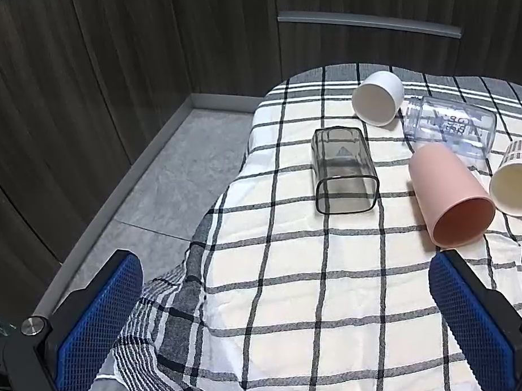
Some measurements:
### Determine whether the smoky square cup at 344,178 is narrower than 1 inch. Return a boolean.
False

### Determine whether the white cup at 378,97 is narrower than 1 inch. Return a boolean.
False

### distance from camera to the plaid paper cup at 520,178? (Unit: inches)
13.1 inches.

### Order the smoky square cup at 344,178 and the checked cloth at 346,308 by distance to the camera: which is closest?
The checked cloth.

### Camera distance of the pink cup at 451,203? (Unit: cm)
29.5 centimeters.

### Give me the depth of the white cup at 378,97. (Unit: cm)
47.1 centimeters.

